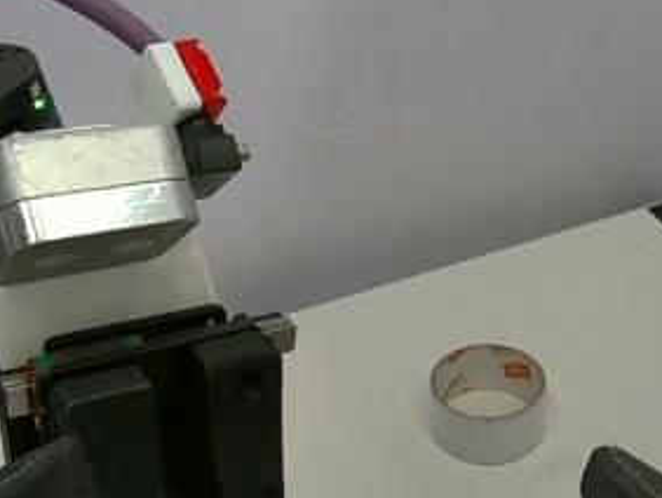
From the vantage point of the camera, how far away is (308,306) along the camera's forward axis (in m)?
0.880

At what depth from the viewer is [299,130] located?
30.93 inches

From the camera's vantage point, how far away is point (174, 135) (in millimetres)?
212

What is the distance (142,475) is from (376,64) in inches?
23.46

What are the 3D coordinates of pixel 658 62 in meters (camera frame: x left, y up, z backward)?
(-0.304, 0.171, -0.864)

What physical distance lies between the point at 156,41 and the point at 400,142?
0.595 m

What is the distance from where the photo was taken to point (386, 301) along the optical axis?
817 millimetres

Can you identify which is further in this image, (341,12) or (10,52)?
(341,12)

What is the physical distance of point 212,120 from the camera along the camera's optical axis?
23.0 centimetres

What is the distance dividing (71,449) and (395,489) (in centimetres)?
52.3

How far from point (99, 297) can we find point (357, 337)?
55.6 cm

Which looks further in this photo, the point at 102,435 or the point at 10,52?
the point at 10,52

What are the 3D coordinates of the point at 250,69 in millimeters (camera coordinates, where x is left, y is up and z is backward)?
(63, 138, -746)

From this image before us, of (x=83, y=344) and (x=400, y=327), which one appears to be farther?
(x=400, y=327)

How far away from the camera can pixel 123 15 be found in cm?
23.8

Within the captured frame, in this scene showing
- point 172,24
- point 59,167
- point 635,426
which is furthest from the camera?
point 172,24

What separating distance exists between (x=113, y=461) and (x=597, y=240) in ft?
2.324

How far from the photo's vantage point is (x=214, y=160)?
0.221 metres

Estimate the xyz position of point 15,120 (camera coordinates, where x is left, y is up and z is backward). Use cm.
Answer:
(9.0, 3.6, -27.4)

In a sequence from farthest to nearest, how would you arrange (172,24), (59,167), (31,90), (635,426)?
(172,24) → (635,426) → (31,90) → (59,167)

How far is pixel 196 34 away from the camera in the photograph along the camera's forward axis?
0.719m

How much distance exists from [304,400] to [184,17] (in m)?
0.302

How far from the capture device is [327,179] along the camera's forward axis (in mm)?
817
